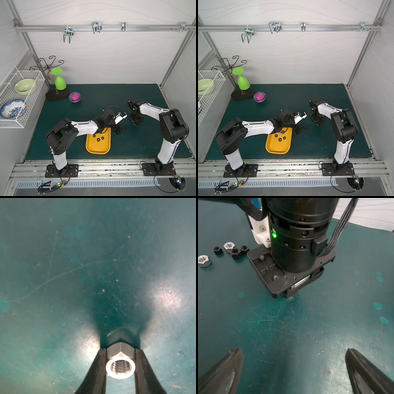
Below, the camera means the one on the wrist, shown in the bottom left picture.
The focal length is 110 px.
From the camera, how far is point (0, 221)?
0.073 meters

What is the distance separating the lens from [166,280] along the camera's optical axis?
0.230ft

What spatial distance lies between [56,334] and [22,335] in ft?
0.086

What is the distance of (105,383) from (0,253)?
11.1 centimetres

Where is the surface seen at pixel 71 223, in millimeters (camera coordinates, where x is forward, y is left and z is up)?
(68, 15, 40)

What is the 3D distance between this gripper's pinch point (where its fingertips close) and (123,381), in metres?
0.032

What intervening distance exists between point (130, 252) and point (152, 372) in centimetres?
7.2

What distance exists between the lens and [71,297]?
0.083 m

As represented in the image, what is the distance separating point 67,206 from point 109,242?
2.9 cm

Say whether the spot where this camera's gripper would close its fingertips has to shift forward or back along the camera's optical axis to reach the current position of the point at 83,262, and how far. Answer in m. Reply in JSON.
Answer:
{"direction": "back", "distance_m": 0.020}

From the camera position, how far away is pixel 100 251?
0.231 feet

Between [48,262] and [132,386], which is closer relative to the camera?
[48,262]

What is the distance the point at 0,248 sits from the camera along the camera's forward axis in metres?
0.079

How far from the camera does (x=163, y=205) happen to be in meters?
0.057

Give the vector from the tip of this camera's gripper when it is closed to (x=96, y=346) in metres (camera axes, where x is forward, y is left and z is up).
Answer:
(0.001, 0.018, 0.009)

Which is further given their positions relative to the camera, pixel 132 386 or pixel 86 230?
pixel 132 386

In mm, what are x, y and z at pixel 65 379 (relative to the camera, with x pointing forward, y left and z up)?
(112, 29, -73)

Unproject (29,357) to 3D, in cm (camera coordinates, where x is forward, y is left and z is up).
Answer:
(10.7, 5.7, -4.9)

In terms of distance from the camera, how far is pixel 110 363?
0.277ft

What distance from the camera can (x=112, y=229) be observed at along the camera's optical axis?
0.215 feet

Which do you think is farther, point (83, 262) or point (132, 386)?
point (132, 386)

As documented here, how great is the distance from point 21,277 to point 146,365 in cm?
10.0

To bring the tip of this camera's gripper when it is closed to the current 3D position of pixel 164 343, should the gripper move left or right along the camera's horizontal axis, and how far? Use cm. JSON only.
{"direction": "right", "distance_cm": 4.0}

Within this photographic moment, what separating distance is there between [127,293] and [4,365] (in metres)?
0.122

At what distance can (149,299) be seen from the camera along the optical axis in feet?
0.250
